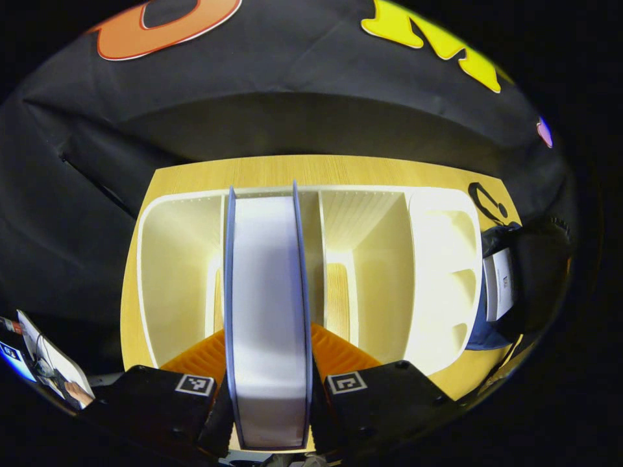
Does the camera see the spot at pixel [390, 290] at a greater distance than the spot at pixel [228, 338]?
yep
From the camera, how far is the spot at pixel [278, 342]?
around 9.4 centimetres
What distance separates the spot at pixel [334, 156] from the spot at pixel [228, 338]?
around 42.9 centimetres
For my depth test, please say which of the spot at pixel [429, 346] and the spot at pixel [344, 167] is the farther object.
the spot at pixel [344, 167]
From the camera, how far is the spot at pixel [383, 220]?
around 21.9 centimetres
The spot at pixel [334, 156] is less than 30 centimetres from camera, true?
nope
